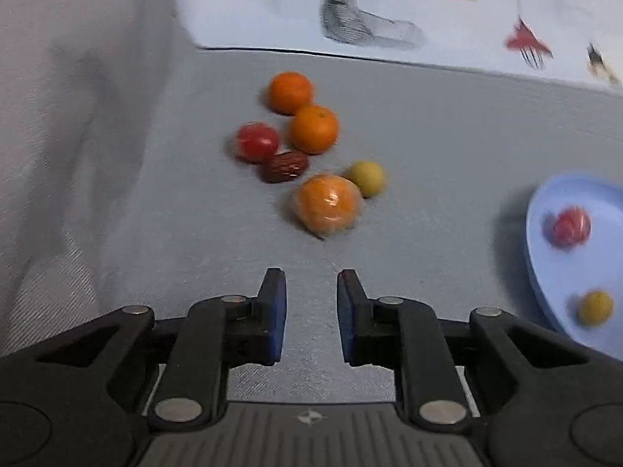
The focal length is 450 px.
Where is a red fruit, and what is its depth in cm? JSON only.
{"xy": [257, 141], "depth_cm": 31.9}
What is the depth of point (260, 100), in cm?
38.3
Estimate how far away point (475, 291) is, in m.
0.284
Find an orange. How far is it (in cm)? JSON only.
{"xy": [314, 128], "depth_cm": 33.3}
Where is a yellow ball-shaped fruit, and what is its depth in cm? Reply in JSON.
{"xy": [597, 305], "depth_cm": 25.8}
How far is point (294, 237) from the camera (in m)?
0.293
